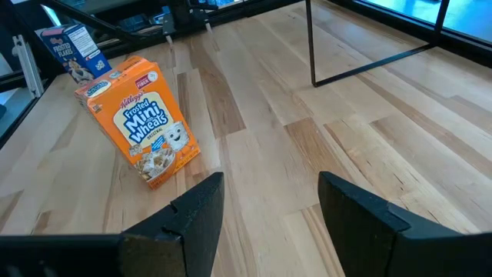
Check whether the orange box at (127, 98) lies right of the TCP. Return a boolean. false
How much does the wrist need to advance for the fingertips to be even with the orange box at (127, 98)? 13.2 cm
how far is the orange box at (127, 98) off the gripper line vertically in the hand cam up by 1.0 cm
